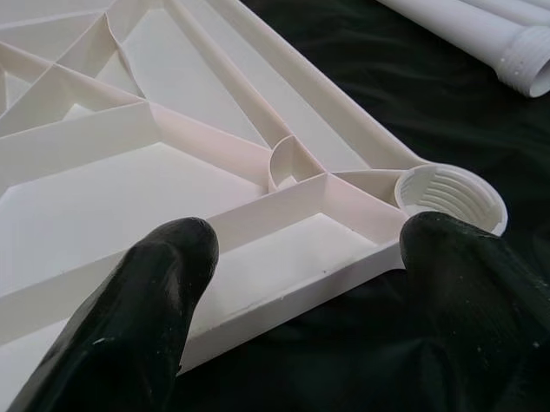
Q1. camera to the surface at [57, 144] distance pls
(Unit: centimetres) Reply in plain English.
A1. In this image, the depth of the surface at [57, 144] is roughly 19.0 cm.

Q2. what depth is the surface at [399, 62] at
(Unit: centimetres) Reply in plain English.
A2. From the viewpoint of this photo, the surface at [399, 62] is 28.7 cm away.

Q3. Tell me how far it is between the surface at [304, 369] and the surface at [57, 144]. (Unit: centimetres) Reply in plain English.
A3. The segment joining the surface at [304, 369] and the surface at [57, 144] has a length of 17.0 cm.

